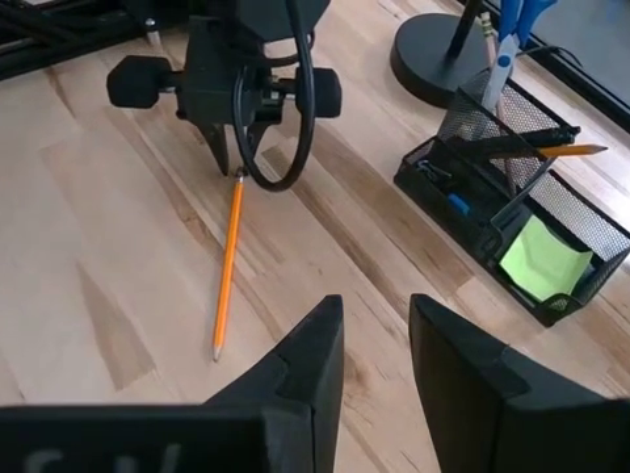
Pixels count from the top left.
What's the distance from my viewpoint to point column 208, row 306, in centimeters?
35.9
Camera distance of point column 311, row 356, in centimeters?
7.2
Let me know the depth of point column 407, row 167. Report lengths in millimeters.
410
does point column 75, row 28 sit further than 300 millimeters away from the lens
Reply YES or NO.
YES
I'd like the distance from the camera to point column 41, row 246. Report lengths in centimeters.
37.1
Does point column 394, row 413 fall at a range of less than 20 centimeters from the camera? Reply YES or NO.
NO
